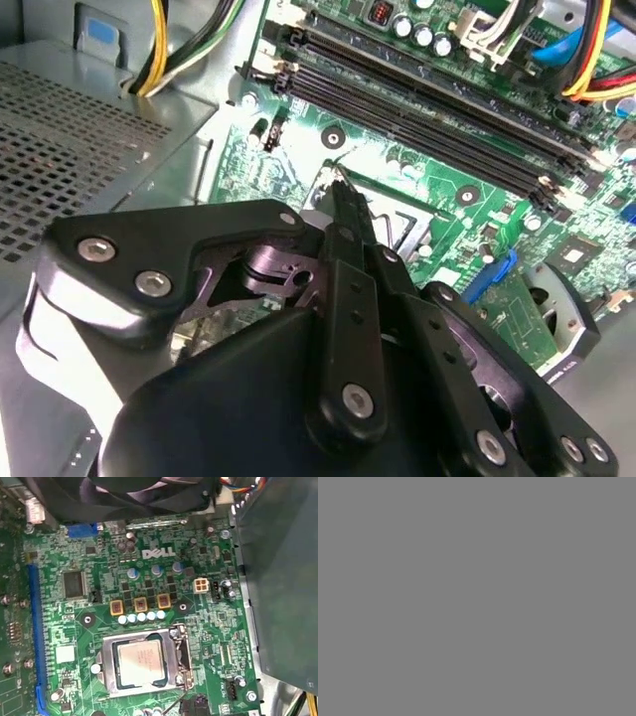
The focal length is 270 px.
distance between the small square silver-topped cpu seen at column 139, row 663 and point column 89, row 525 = 0.11 m
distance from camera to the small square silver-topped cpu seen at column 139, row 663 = 0.21 m
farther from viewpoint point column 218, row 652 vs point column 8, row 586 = point column 218, row 652
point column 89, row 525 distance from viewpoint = 0.21 m
